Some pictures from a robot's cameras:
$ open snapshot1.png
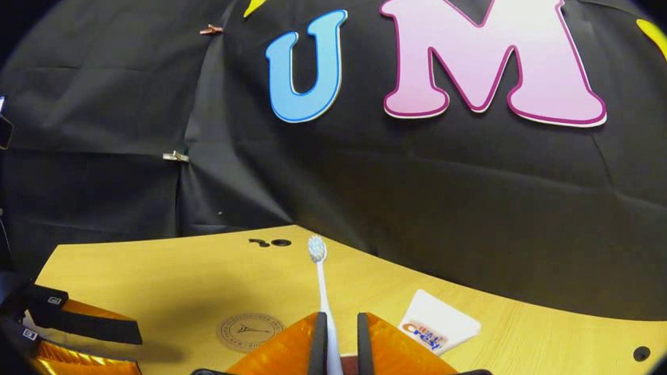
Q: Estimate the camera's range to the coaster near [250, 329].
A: 25.8 centimeters.
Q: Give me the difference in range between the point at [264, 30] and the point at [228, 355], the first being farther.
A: Just about 45.7 centimeters.
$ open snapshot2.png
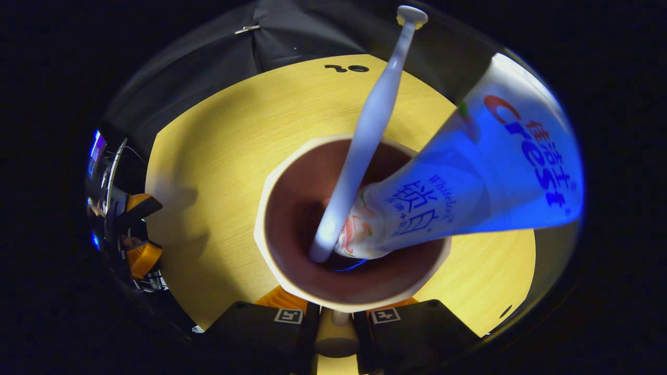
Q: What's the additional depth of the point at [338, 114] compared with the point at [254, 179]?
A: The point at [338, 114] sits 3.9 centimeters further back.
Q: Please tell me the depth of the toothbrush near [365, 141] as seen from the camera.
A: Approximately 6.8 centimeters.
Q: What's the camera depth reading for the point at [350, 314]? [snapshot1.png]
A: Maybe 30.9 centimeters.
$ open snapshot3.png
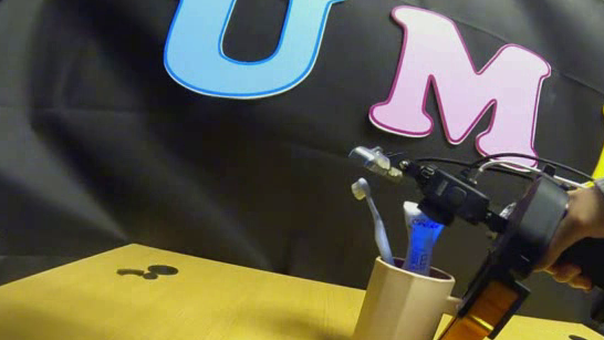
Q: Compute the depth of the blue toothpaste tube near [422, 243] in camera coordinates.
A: About 30.5 centimeters from the camera.
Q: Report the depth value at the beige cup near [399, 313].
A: The camera is 27.3 centimeters from the beige cup near [399, 313].
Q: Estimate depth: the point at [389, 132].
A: The depth is 61.9 centimeters.
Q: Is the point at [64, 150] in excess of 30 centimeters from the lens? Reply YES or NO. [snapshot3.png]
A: YES
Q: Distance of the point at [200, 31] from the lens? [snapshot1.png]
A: It's roughly 82.6 centimeters from the lens.
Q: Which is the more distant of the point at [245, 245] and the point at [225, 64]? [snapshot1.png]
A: the point at [225, 64]
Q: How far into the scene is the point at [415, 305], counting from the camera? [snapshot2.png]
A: The point at [415, 305] sits about 6.0 centimeters away.
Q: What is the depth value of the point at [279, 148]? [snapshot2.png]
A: The depth is 23.0 centimeters.
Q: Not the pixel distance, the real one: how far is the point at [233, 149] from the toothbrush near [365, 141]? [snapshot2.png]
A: Best guess: 25.1 centimeters.
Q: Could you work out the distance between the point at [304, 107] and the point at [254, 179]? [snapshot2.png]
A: Around 17.3 centimeters, point to point.
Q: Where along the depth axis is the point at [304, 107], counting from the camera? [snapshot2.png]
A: I'd estimate 26.3 centimeters.
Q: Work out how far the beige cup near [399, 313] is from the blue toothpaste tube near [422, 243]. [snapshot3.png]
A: 7.7 centimeters or so.
